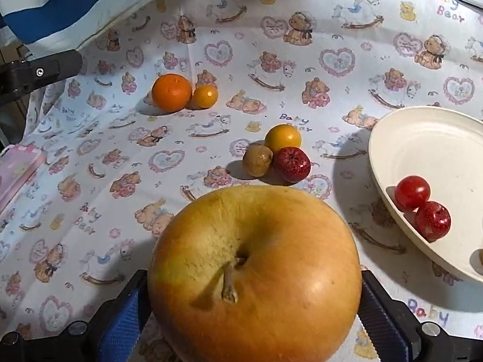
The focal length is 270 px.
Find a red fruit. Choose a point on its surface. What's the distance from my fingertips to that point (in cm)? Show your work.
Where the fingertips would meet: at (256, 272), depth ~ 12.9 cm
Red fruit: at (292, 164), depth ~ 19.4 cm
Ahead = object depth - fingertip depth = 19.4 - 12.9 = 6.5 cm
Right of the fingertips ~ 2.7 cm
Down from the fingertips ~ -6.1 cm
Total distance = sqrt(ahead**2 + right**2 + down**2) = sqrt(6.5**2 + 2.7**2 + (-6.1)**2) = 9.3 cm
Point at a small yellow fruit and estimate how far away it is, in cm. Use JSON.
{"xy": [205, 96], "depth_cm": 28.7}
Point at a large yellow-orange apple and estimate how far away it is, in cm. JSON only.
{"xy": [255, 284], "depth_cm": 7.5}
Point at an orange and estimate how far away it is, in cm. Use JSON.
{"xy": [171, 92], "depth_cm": 28.1}
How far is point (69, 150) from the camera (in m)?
0.287
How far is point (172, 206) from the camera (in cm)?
20.1
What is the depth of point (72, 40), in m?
0.232
